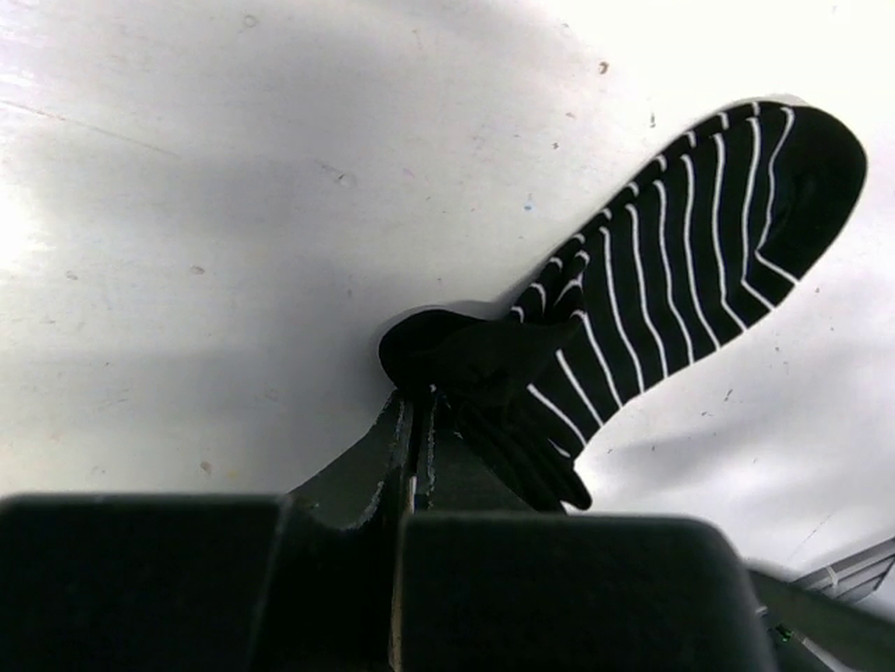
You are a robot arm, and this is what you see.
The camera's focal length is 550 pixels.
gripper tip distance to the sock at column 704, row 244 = 0.114 m.
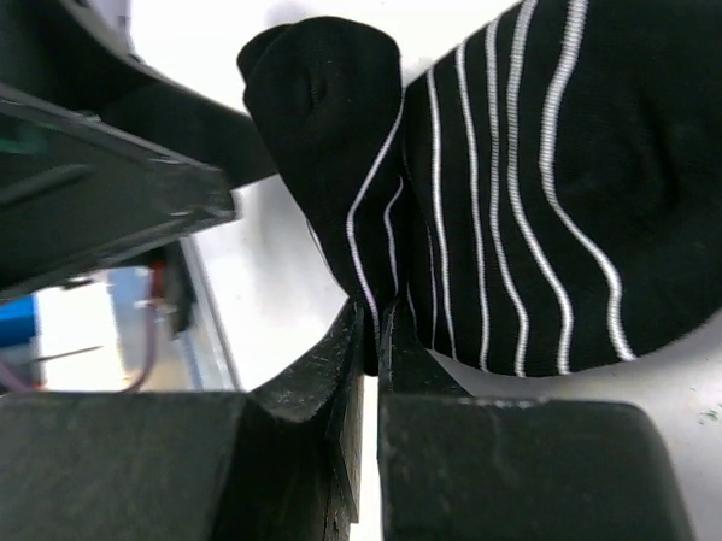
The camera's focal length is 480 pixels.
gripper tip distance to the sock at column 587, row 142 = 0.085 m.
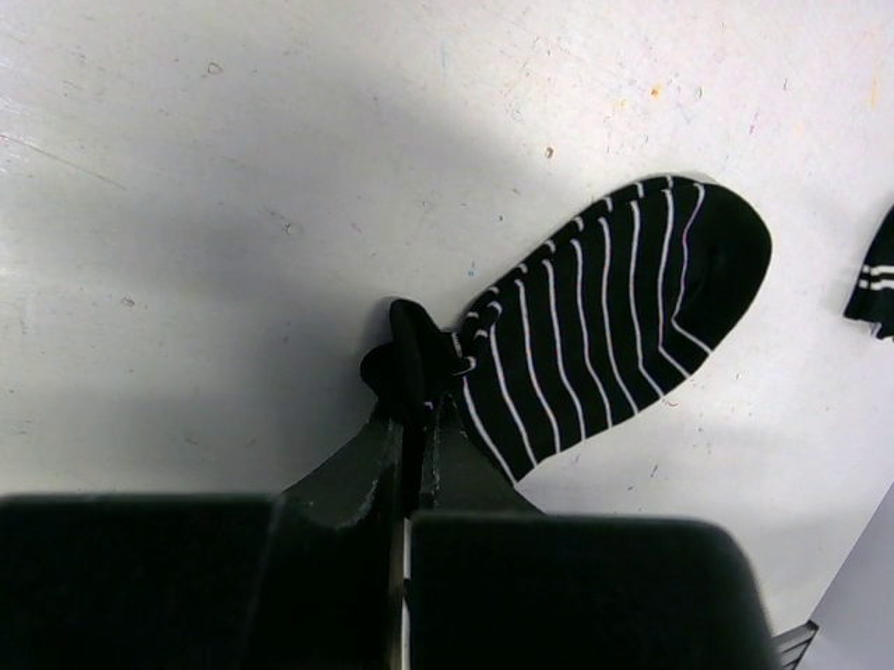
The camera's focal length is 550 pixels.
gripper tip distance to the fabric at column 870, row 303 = 0.291 m.
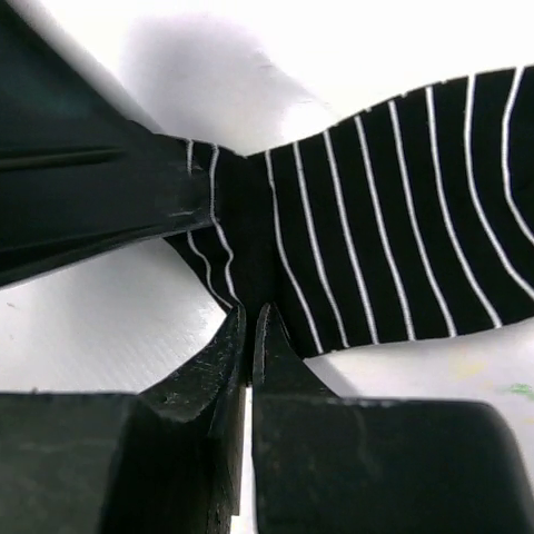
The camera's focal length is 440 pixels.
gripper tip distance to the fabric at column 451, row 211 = 0.073 m.
